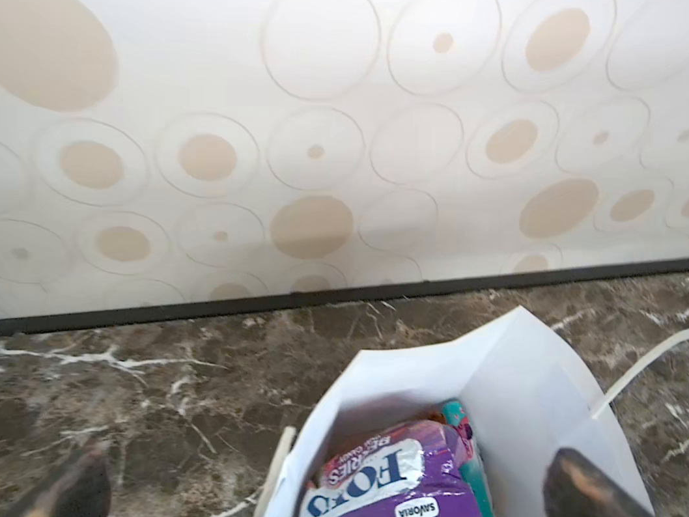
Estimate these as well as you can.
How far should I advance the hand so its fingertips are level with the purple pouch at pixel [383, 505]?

90 mm

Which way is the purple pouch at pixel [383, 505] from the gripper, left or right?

right

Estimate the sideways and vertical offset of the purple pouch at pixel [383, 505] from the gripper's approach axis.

right: 32 mm, then down: 155 mm

